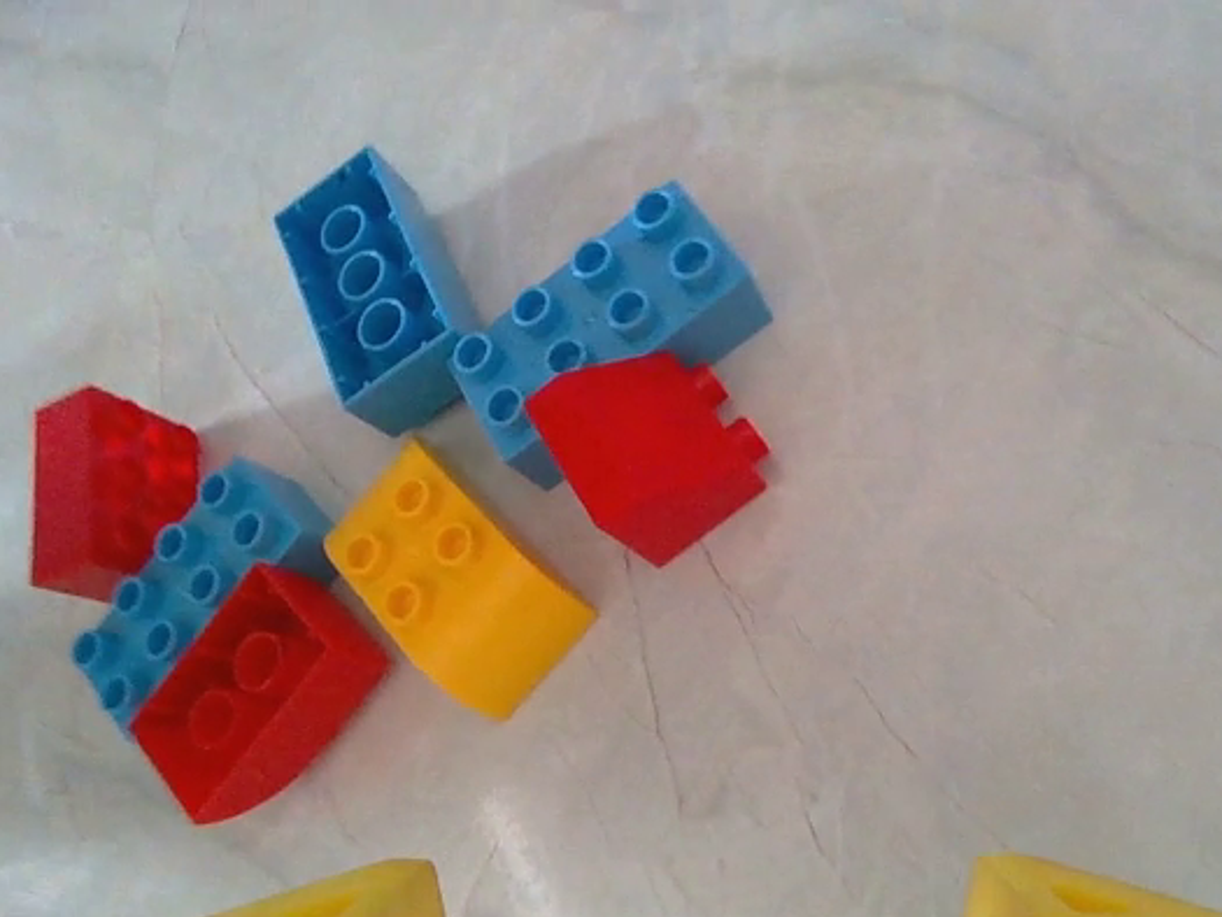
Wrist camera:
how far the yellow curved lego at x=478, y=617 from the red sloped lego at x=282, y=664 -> 46 mm
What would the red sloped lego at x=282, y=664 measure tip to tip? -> 52 mm
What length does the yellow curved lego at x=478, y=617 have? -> 56 mm
